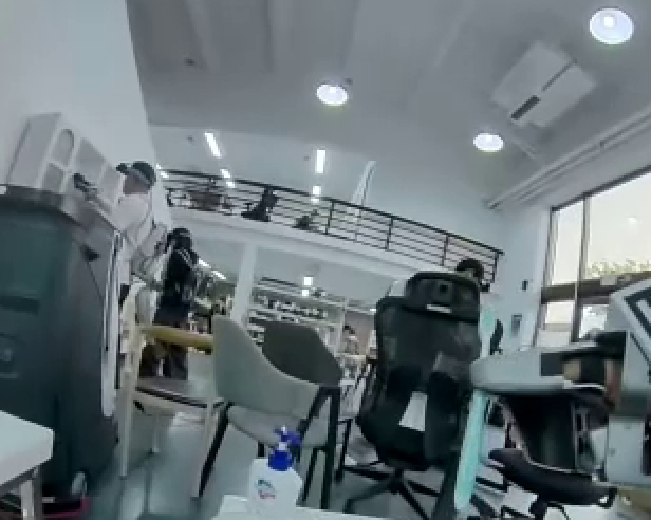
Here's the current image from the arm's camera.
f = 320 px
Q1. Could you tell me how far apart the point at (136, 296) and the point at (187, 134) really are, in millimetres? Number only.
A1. 5630

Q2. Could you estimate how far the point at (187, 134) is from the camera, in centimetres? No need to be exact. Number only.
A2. 656

